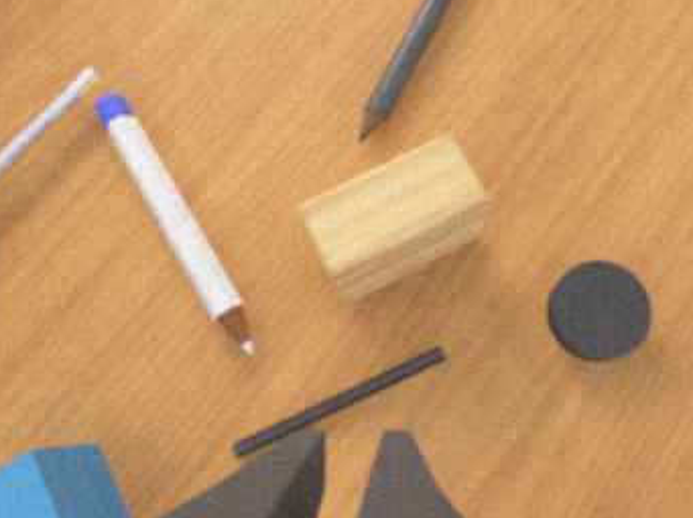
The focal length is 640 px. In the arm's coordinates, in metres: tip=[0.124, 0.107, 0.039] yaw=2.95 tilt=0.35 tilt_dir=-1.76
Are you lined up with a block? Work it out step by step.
Block: pixel (397, 218)
Spot straight below the gripper: (372, 446)
Gap right in the picture ~ 0.009 m
Gap up in the picture ~ 0.064 m
Picture right, in the arm's axes = (cos(yaw), sin(yaw)) = (cos(2.95), sin(2.95)) = (-0.982, 0.190)
Picture up, in the arm's axes = (-sin(yaw), cos(yaw)) = (-0.190, -0.982)
Move = gap right * picture right + gap up * picture up = 0.009 * (-0.982, 0.190) + 0.064 * (-0.190, -0.982) = (-0.021, -0.061) m
Target = tip + move = (0.124, 0.107) + (-0.021, -0.061) = (0.103, 0.046) m
Distance to move = sqrt((-0.021)**2 + (-0.061)**2) = 0.065 m
Lined up (within 0.02 m)? 0.065 >= 0.02, so no
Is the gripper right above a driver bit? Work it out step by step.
Driver bit: pixel (338, 403)
Spot straight below the gripper: (372, 446)
Gap right in the picture ~ -0.011 m
Gap up in the picture ~ 0.013 m
Picture right, in the arm's axes = (cos(yaw), sin(yaw)) = (cos(2.95), sin(2.95)) = (-0.982, 0.190)
Picture up, in the arm's axes = (-sin(yaw), cos(yaw)) = (-0.190, -0.982)
Move = gap right * picture right + gap up * picture up = -0.011 * (-0.982, 0.190) + 0.013 * (-0.190, -0.982) = (0.008, -0.015) m
Target = tip + move = (0.124, 0.107) + (0.008, -0.015) = (0.132, 0.092) m
Distance to move = sqrt(0.008**2 + (-0.015)**2) = 0.017 m
Lined up (within 0.02 m)? 0.017 < 0.02, so yes
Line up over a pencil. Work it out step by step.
Pencil: pixel (173, 218)
Spot straight below the gripper: (372, 446)
Gap right in the picture ~ -0.069 m
Gap up in the picture ~ 0.072 m
Picture right, in the arm's axes = (cos(yaw), sin(yaw)) = (cos(2.95), sin(2.95)) = (-0.982, 0.190)
Picture up, in the arm's axes = (-sin(yaw), cos(yaw)) = (-0.190, -0.982)
Move = gap right * picture right + gap up * picture up = -0.069 * (-0.982, 0.190) + 0.072 * (-0.190, -0.982) = (0.054, -0.084) m
Target = tip + move = (0.124, 0.107) + (0.054, -0.084) = (0.178, 0.023) m
Distance to move = sqrt(0.054**2 + (-0.084)**2) = 0.100 m
Lined up to begin with (within 0.02 m)? 0.100 >= 0.02, so no
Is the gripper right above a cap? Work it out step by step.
Cap: pixel (598, 311)
Spot straight below the gripper: (372, 446)
Gap right in the picture ~ 0.072 m
Gap up in the picture ~ 0.042 m
Picture right, in the arm's axes = (cos(yaw), sin(yaw)) = (cos(2.95), sin(2.95)) = (-0.982, 0.190)
Picture up, in the arm's axes = (-sin(yaw), cos(yaw)) = (-0.190, -0.982)
Move = gap right * picture right + gap up * picture up = 0.072 * (-0.982, 0.190) + 0.042 * (-0.190, -0.982) = (-0.079, -0.028) m
Target = tip + move = (0.124, 0.107) + (-0.079, -0.028) = (0.045, 0.079) m
Distance to move = sqrt((-0.079)**2 + (-0.028)**2) = 0.084 m
Lined up (within 0.02 m)? 0.084 >= 0.02, so no
